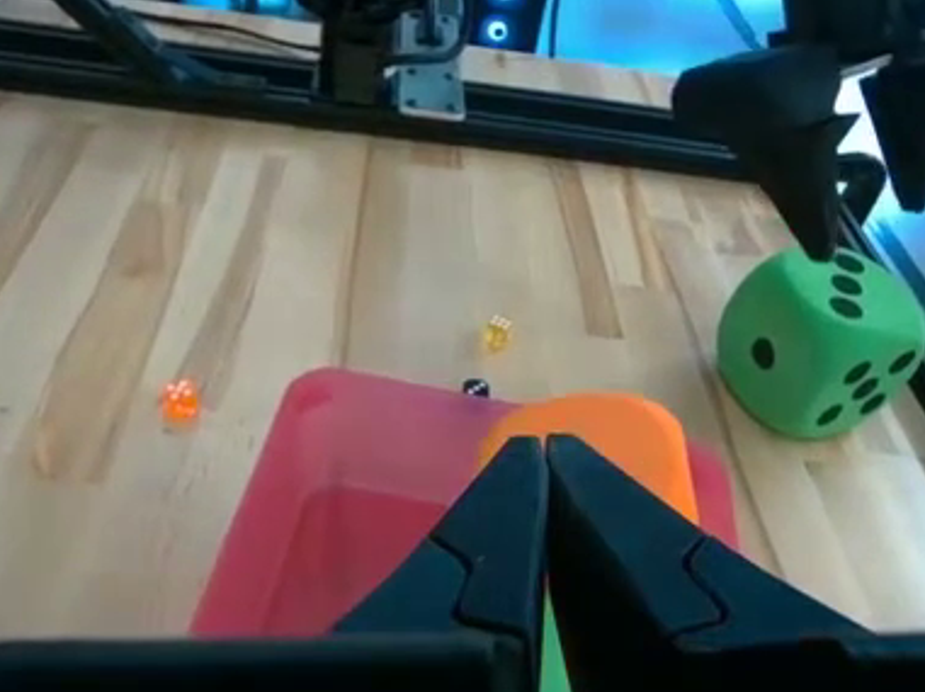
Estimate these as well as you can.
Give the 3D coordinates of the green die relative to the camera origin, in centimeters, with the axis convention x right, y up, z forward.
(17.1, 1.5, 39.7)
